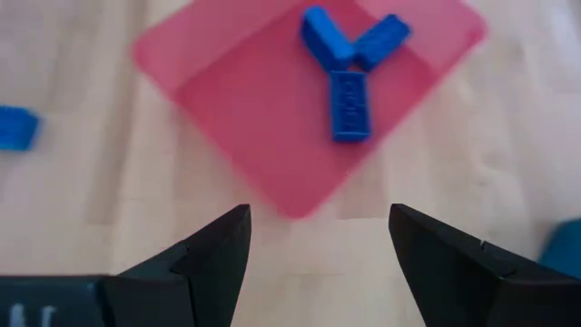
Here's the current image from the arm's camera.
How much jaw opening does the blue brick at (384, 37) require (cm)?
3.2 centimetres

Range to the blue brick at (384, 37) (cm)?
29.7 centimetres

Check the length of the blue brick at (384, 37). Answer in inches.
2.5 inches

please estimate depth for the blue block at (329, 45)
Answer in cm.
27.2 centimetres

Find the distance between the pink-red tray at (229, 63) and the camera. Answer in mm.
293 millimetres

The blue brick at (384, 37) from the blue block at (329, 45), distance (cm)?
6.7 centimetres

